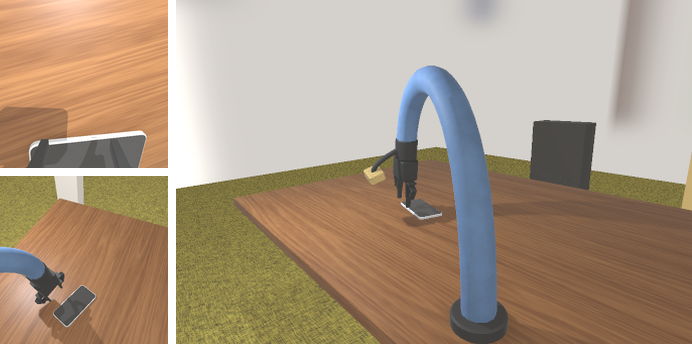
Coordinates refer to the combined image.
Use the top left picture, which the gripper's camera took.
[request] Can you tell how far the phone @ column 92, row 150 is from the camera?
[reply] Approx. 16.4 centimeters.
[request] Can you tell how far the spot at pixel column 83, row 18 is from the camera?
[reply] Approx. 12.0 centimeters.
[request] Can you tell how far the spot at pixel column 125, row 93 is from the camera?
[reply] Approx. 15.7 centimeters.
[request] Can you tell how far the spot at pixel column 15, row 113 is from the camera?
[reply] Approx. 13.4 centimeters.
